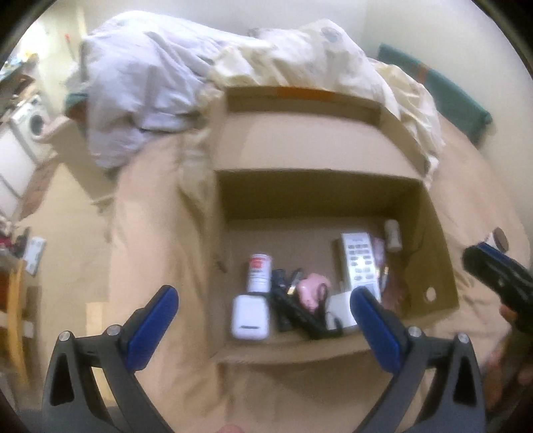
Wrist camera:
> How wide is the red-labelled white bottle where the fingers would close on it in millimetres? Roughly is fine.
Maybe 28 mm.
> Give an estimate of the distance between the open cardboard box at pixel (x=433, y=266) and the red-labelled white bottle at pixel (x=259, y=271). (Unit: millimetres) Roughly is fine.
Looks like 242 mm.
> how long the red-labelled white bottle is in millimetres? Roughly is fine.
It's 49 mm long.
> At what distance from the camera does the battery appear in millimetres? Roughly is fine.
It's about 255 mm away.
